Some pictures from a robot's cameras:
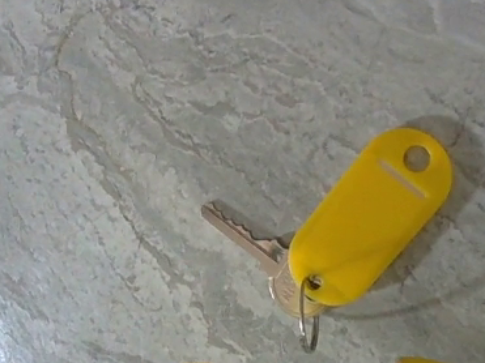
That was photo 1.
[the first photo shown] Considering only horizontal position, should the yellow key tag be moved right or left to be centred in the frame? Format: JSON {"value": "left"}
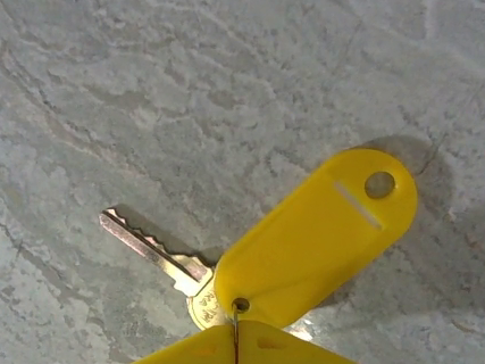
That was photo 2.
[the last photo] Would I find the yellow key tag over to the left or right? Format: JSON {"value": "right"}
